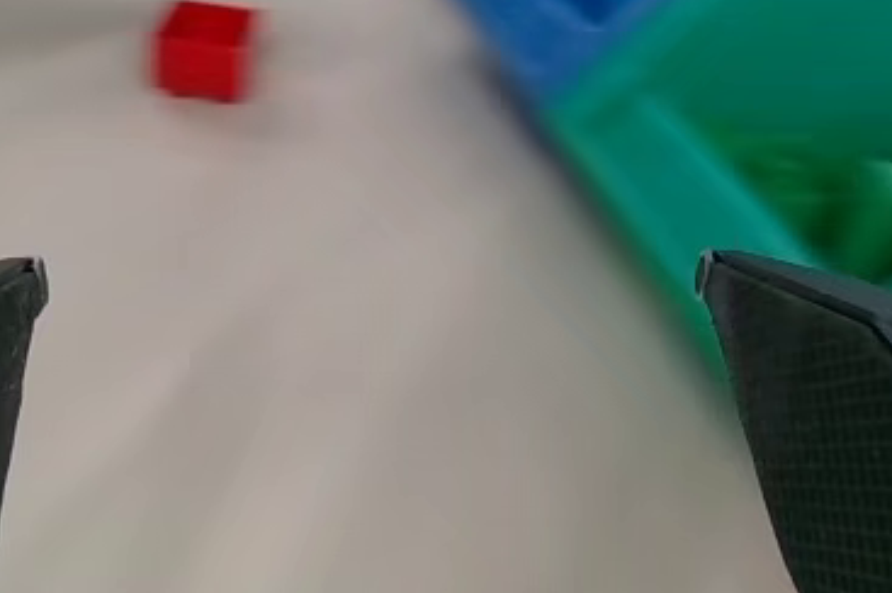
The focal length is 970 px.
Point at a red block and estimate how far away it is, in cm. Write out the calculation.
Location: (202, 57)
Endpoints: (154, 44), (250, 57)
Span in the image = √((250 - 154)² + (57 - 44)²) = 97 px
Actual span ≈ 3.1 cm
Depth = focal length · actual span / span in the image = 970 · 3.1 / 97 = 31.0 cm
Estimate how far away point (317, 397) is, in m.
0.217
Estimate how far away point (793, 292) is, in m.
0.086
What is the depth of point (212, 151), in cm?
29.2
